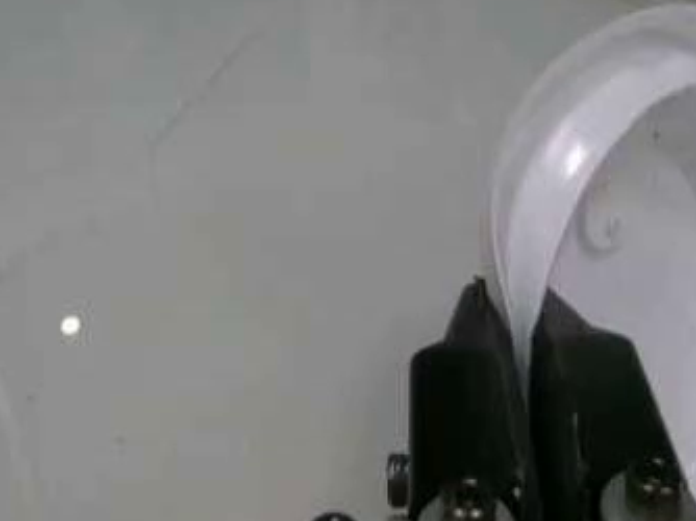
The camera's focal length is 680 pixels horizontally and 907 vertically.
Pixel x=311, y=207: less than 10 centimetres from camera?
no
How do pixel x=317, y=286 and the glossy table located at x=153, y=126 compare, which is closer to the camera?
pixel x=317, y=286
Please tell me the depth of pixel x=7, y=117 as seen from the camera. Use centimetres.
25.3 centimetres
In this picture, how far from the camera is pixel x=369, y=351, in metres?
0.175 metres
